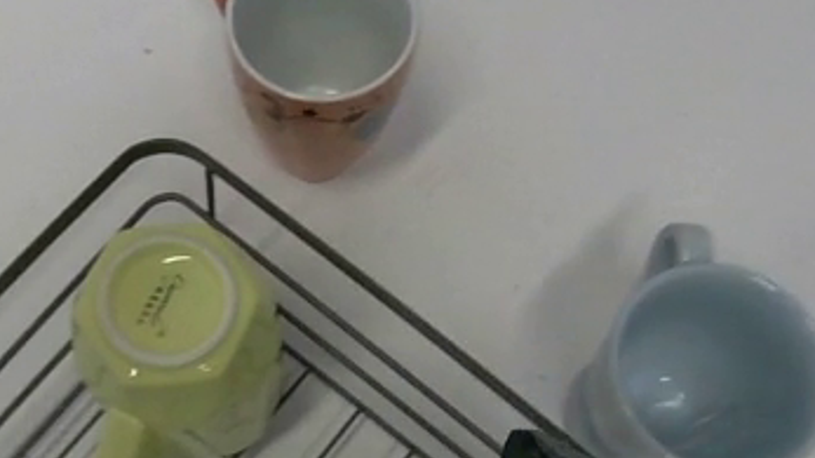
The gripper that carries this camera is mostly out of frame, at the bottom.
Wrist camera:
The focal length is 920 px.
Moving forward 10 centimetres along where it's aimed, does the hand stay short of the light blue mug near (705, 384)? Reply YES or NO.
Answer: YES
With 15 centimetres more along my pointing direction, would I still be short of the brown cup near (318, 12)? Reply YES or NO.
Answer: YES
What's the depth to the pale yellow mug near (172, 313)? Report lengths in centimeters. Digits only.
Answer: 31
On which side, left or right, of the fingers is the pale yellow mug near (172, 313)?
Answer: left
